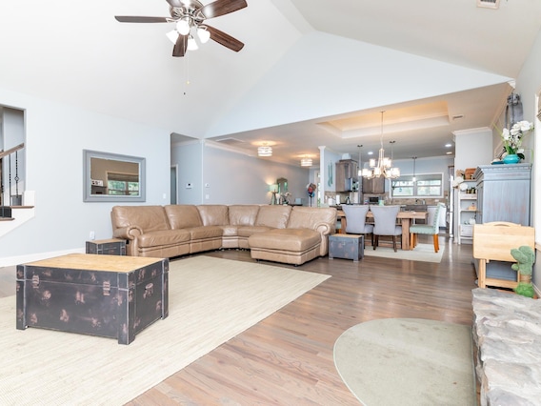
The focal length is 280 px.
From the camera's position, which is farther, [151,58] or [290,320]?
[151,58]

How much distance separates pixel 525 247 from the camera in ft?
8.56

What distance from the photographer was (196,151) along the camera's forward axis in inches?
314

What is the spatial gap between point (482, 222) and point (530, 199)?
0.49m

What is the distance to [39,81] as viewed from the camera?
4.41 m

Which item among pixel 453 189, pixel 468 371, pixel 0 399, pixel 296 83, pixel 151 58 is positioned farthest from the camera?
pixel 453 189

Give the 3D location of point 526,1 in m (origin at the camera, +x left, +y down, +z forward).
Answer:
(-2.28, -1.80, 2.54)

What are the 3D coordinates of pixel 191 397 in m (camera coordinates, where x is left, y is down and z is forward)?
(0.40, 1.00, 1.42)

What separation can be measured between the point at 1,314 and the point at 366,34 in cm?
582

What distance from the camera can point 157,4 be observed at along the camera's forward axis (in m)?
4.11

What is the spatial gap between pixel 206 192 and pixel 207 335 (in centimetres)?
617

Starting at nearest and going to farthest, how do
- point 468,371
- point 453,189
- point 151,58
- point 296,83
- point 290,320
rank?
point 468,371 < point 290,320 < point 151,58 < point 296,83 < point 453,189

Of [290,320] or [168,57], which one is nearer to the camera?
[290,320]

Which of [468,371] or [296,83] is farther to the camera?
[296,83]

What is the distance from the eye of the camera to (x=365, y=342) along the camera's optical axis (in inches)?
80.1

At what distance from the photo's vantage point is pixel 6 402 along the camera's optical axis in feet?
4.40

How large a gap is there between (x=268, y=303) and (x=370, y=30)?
168 inches

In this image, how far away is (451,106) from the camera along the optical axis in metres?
5.21

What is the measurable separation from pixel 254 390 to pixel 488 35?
4224 millimetres

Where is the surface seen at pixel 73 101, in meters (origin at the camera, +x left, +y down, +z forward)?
(3.57, -1.84, 5.01)

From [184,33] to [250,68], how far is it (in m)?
3.34

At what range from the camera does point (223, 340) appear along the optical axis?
204 centimetres

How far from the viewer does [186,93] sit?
6.00 meters
